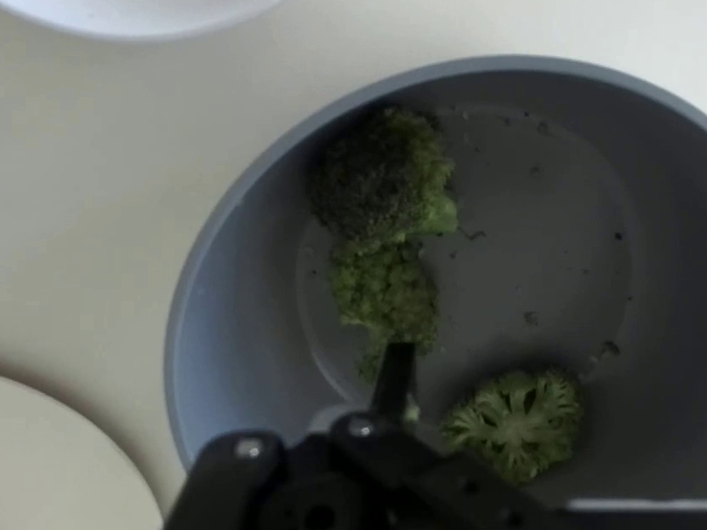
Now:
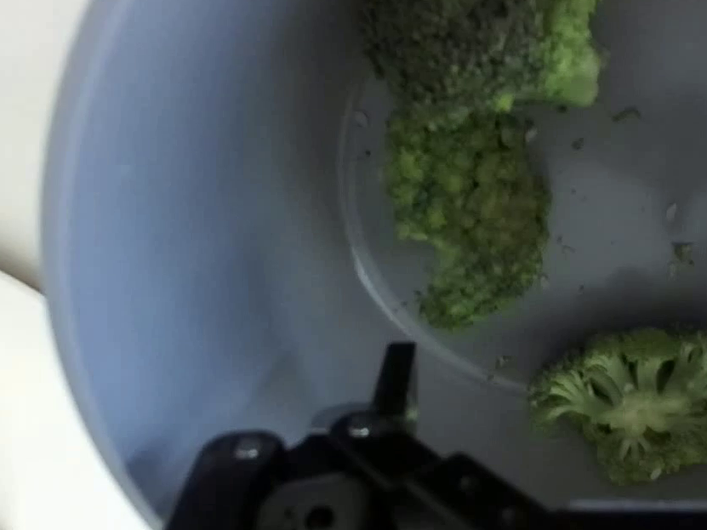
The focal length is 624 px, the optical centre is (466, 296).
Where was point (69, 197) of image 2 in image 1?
[191, 304]
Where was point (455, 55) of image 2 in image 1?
[371, 214]
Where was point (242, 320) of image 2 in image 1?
[245, 384]
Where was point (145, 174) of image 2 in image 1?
[213, 292]
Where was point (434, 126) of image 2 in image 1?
[361, 252]
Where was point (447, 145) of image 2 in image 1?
[369, 263]
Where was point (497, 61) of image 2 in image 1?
[394, 216]
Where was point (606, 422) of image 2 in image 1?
[496, 441]
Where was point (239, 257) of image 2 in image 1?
[242, 343]
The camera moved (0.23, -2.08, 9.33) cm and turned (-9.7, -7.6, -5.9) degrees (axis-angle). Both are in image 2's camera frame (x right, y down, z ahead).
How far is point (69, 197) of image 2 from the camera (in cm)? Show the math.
Match in image 1: (191, 304)
Lens distortion: small
With the camera's turn undone = (191, 304) rotated by (9.7, 7.6, 5.9) degrees = (287, 176)
Disparity in x = 287 − 69 = 218 px
Pixels from centre = 287 − 466 = -179 px
Depth = (focal length × move right − pixels from centre × move ahead) / disparity = (624 × 0.23 − (-179) × 9.33) / 218 = (143.52 − (-1670.07)) / 218 = 1813.59 / 218 = 8.3 cm
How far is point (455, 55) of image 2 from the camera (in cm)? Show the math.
Match in image 1: (371, 214)
Lens distortion: small
With the camera's turn undone = (371, 214) rotated by (9.7, 7.6, 5.9) degrees = (467, 99)
Disparity in y = 99 − 55 = 44 px
Pixels from centre = 99 − 296 = -197 px
Depth = (focal length × move down − pixels from centre × move ahead) / disparity = (624 × (-2.08) − (-197) × 9.33) / 44 = (-1297.92 − (-1838.01)) / 44 = 540.09 / 44 = 12.3 cm
